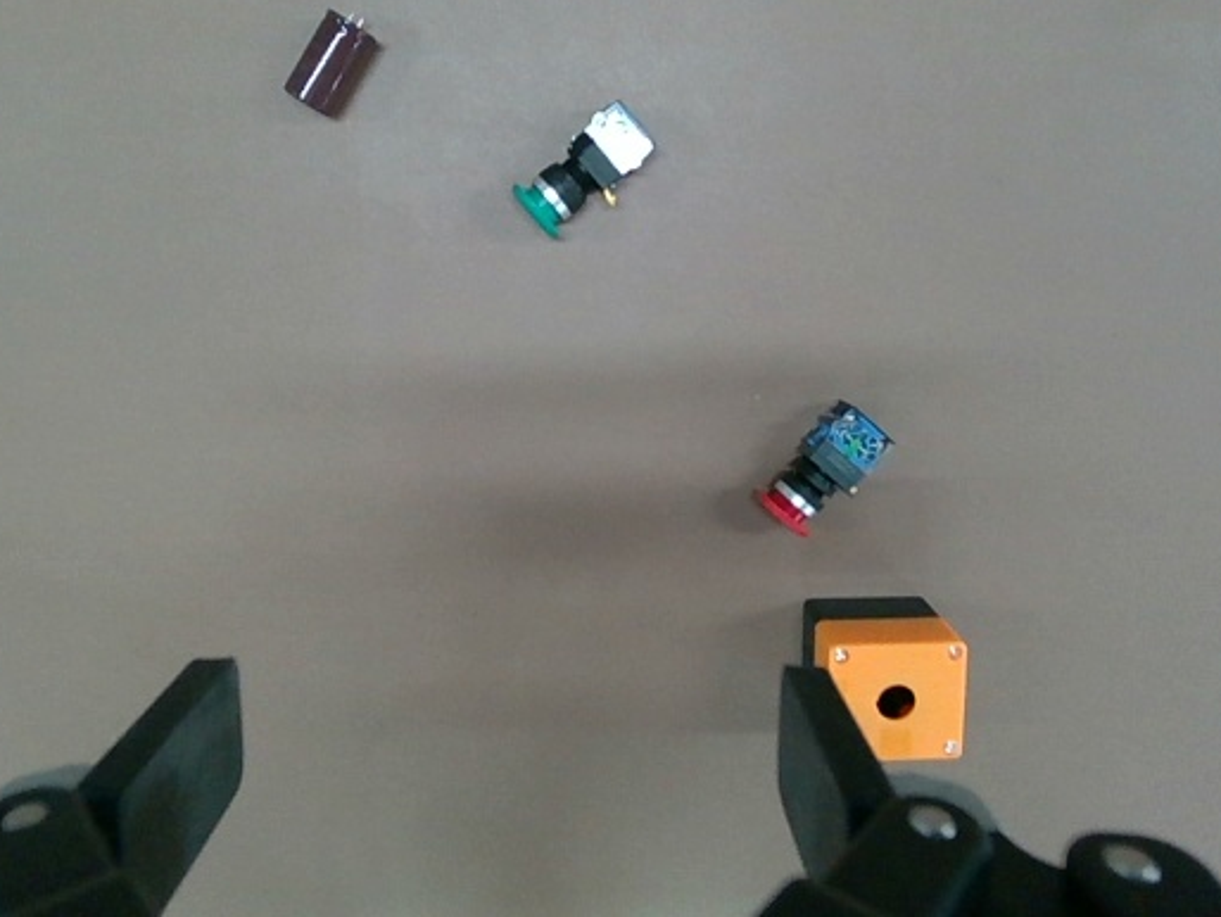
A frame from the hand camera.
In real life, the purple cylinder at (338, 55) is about 5.4 cm long.
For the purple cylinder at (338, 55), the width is 3.2 cm.
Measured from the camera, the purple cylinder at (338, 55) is 49.8 cm away.
